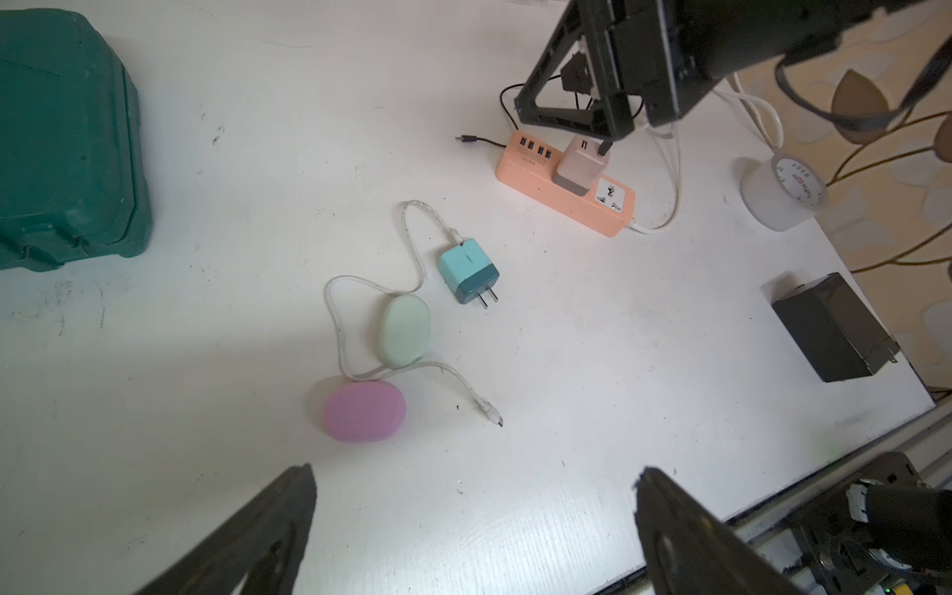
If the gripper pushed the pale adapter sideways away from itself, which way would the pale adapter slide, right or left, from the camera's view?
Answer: Right
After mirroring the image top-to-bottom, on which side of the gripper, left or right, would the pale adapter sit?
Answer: Right
